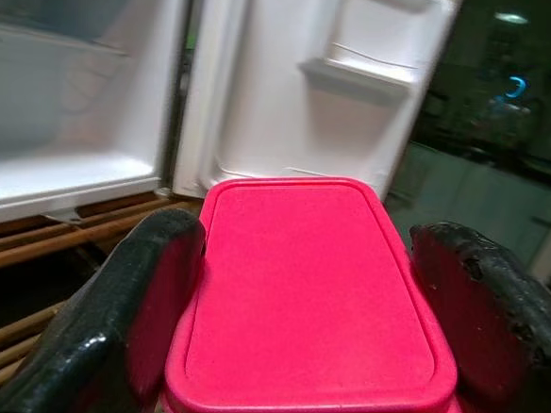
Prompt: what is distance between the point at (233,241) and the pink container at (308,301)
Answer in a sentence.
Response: Taking depth into account, the point at (233,241) and the pink container at (308,301) are 0.029 m apart.

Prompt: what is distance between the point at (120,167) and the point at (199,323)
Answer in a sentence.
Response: Taking depth into account, the point at (120,167) and the point at (199,323) are 0.686 m apart.

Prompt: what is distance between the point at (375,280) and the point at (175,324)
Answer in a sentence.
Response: Taking depth into account, the point at (375,280) and the point at (175,324) are 0.048 m apart.

